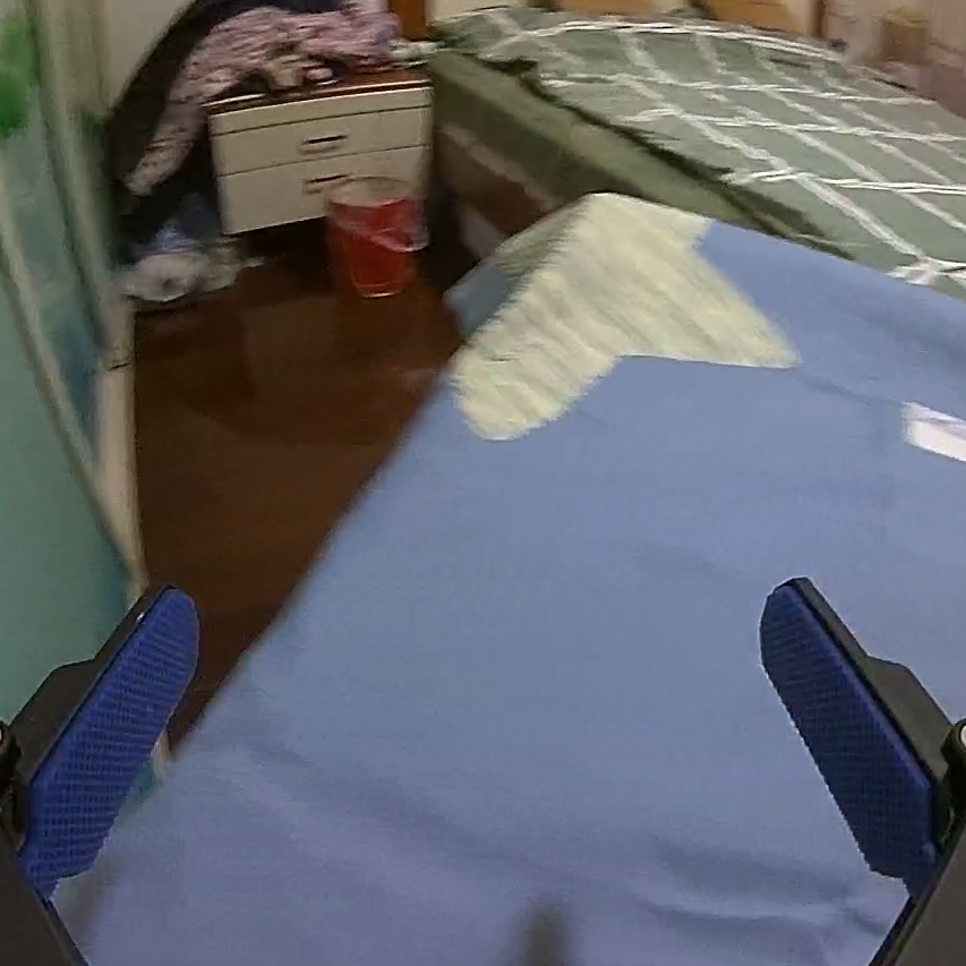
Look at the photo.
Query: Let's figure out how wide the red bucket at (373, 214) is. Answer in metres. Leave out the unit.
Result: 0.25
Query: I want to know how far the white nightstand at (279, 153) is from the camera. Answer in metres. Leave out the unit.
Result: 1.69
